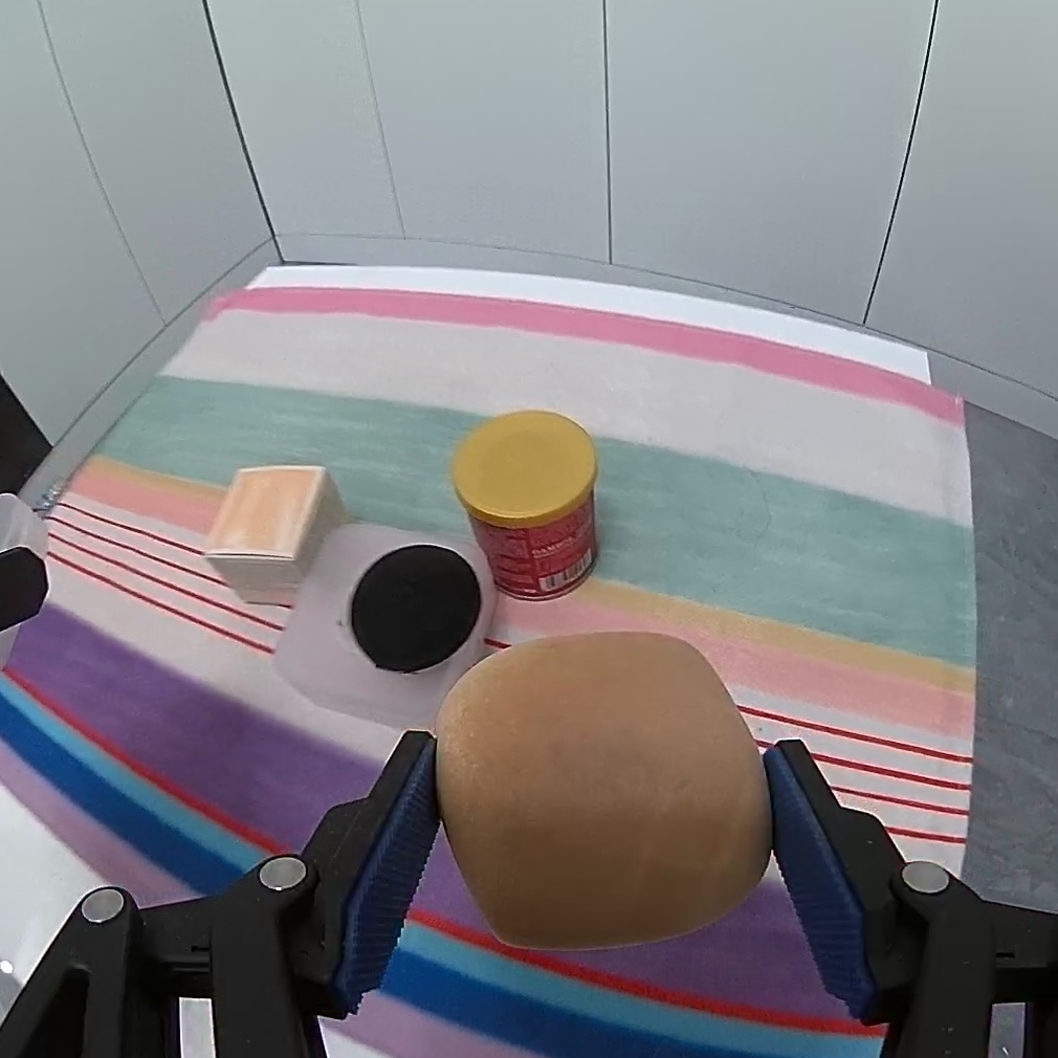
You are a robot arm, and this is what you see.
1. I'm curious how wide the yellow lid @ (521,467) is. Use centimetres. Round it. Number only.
6
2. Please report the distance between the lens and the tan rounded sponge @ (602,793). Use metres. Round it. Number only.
0.10
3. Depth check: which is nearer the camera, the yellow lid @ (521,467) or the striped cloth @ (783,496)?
yellow lid
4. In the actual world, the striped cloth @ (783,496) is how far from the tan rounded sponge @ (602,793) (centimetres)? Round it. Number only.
24
